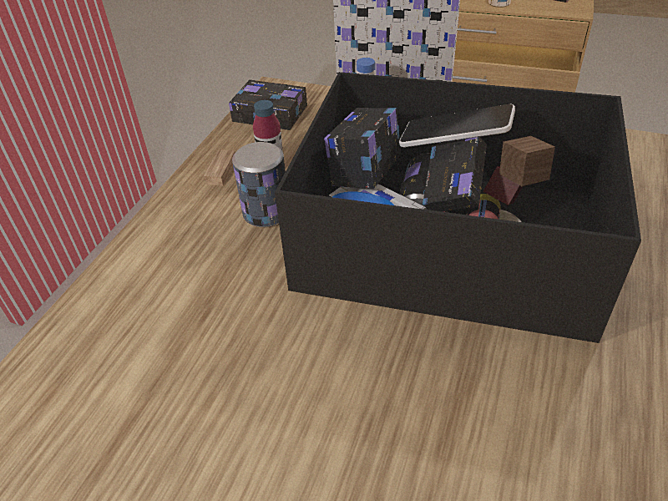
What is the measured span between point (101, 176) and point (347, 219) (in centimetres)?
179.6

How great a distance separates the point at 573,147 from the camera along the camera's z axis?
0.901 meters

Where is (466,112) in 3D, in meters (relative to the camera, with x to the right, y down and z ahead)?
(0.187, -0.195, 0.861)

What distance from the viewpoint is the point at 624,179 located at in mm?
718

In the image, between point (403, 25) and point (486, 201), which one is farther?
point (403, 25)

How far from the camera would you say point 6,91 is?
5.859 ft

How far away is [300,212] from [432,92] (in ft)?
1.040

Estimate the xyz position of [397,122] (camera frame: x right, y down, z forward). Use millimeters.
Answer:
(92, -187, 890)

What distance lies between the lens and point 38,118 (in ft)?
6.307

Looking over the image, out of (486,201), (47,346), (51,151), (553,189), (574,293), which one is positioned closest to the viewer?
(574,293)

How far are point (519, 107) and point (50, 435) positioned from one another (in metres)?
0.745

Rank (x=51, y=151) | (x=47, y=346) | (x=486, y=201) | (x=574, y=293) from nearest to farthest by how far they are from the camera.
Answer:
(x=574, y=293) < (x=47, y=346) < (x=486, y=201) < (x=51, y=151)

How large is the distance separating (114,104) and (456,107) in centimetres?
169.8

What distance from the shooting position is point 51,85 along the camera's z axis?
1.942 meters

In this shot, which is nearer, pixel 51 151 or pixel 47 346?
pixel 47 346

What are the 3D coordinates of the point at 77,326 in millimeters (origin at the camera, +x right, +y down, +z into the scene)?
(-338, 99, 800)

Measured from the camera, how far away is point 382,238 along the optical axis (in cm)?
71.9

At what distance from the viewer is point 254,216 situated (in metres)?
0.911

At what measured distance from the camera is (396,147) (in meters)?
0.898

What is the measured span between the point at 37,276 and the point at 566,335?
1840 millimetres

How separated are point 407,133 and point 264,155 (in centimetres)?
20.7

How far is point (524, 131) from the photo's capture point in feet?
2.964

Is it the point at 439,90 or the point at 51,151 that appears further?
the point at 51,151
